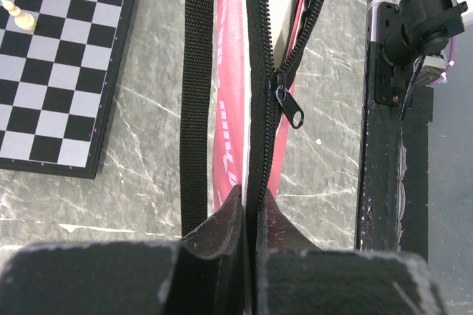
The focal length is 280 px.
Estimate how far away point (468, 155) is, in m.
0.504
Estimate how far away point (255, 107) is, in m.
0.124
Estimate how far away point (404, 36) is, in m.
0.448
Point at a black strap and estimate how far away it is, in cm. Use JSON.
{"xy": [201, 88], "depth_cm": 17.1}
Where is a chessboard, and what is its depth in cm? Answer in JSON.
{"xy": [56, 62], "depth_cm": 40.2}
